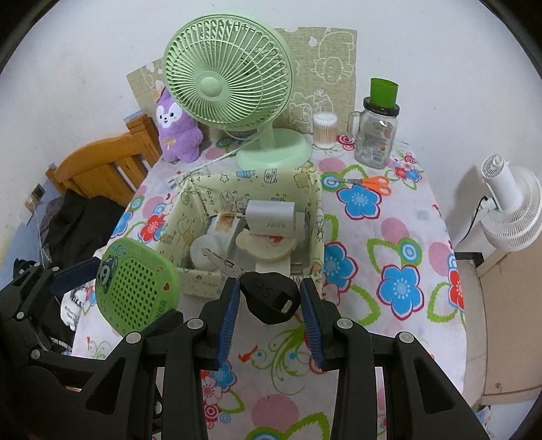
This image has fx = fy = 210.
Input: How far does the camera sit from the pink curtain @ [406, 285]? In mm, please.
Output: I'd need a view that shows the pink curtain, and this one doesn't.
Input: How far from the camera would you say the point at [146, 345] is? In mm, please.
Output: Depth: 65 millimeters.
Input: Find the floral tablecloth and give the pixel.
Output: [390, 237]
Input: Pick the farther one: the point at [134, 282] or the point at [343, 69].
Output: The more distant is the point at [343, 69].
